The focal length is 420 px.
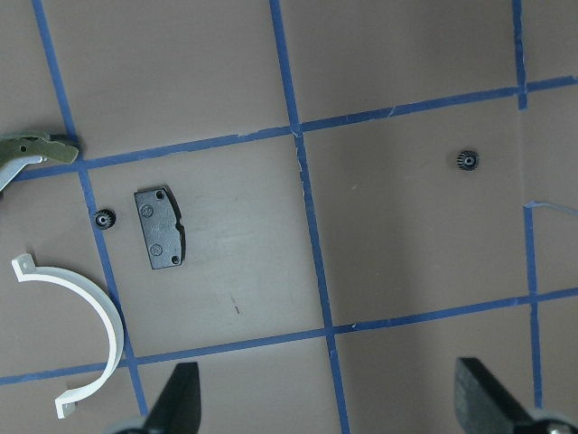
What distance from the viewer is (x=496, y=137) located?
17.81 inches

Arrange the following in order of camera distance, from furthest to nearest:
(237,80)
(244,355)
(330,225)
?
1. (244,355)
2. (330,225)
3. (237,80)

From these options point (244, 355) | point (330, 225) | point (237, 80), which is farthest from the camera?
point (244, 355)

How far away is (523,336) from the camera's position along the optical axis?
0.498 m

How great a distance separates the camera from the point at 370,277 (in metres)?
0.483

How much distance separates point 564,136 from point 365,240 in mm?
242

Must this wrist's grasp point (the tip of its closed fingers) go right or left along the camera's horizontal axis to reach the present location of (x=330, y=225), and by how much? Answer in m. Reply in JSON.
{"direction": "right", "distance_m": 0.032}

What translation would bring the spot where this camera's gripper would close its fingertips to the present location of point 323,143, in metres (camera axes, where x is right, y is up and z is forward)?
(0.023, 0.139, 0.293)

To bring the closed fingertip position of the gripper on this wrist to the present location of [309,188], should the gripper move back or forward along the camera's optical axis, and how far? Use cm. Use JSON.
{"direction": "forward", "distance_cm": 30.3}

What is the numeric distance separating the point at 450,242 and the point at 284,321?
0.211m

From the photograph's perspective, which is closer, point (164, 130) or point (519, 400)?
point (164, 130)

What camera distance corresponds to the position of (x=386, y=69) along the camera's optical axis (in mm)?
439

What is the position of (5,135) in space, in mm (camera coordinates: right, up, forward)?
(-308, 90, 450)

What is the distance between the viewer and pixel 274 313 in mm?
492

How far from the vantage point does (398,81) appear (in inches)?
17.36

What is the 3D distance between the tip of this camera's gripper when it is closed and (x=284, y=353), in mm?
358

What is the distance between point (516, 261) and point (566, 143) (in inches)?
5.51

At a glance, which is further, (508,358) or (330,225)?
(508,358)

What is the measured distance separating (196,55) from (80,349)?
14.42 inches

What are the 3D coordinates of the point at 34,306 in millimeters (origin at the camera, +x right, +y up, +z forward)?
(-301, -102, 490)

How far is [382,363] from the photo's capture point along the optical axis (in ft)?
1.654

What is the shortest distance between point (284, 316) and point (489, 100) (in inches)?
12.88

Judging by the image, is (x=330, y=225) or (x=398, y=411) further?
(x=398, y=411)

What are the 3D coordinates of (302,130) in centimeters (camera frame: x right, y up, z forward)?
(1.2, 9.5, 45.1)

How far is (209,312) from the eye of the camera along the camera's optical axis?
49.2 centimetres

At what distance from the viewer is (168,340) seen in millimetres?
499

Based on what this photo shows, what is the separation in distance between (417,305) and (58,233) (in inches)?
16.54
